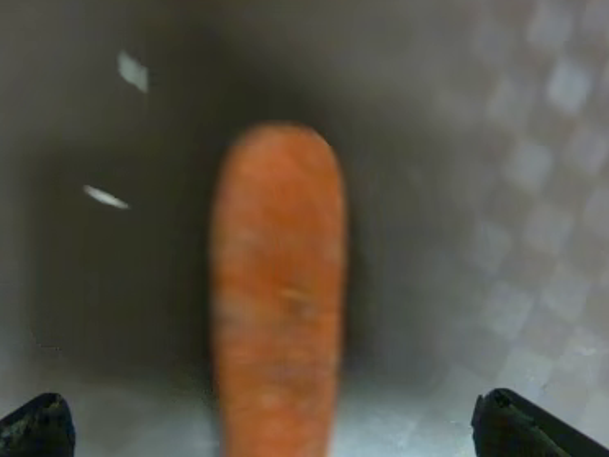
* **the spot at pixel x=441, y=153 or the spot at pixel x=259, y=182 nearer camera:** spot at pixel x=259, y=182
* **sensor-to-spot at pixel x=156, y=287 distance (cm):** 13
* **lens-to-spot at pixel x=588, y=59 distance (cm):** 15
* **camera-to-spot at pixel x=415, y=112 distance (cm):** 15
